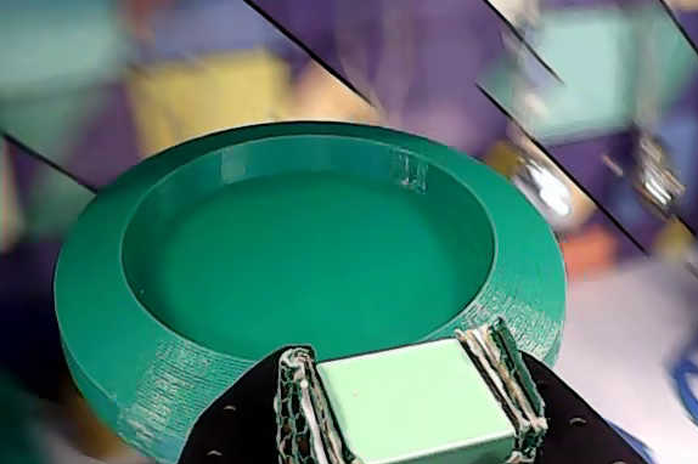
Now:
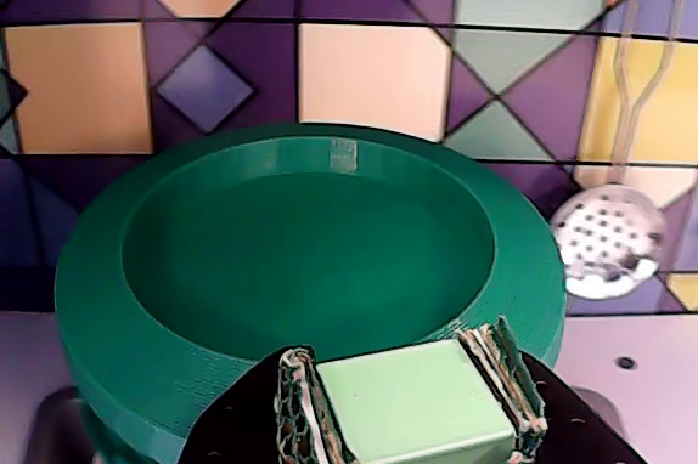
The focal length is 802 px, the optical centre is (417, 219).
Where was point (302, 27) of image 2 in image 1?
out of view
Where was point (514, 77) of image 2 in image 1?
[62, 134]
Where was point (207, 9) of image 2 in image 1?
out of view
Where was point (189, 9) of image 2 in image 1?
out of view
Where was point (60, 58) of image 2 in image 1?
out of view
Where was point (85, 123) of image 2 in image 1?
out of view
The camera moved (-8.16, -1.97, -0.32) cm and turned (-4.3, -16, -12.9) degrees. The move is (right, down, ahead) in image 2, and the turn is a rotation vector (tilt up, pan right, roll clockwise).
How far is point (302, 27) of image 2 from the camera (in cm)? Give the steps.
Same point in image 1: out of view, so can't triangulate
Depth ≈ 32.4 cm
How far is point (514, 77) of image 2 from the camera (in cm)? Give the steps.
Same point in image 1: (62, 134)
Lens distortion: too large to triangulate
Depth ≈ 34.6 cm
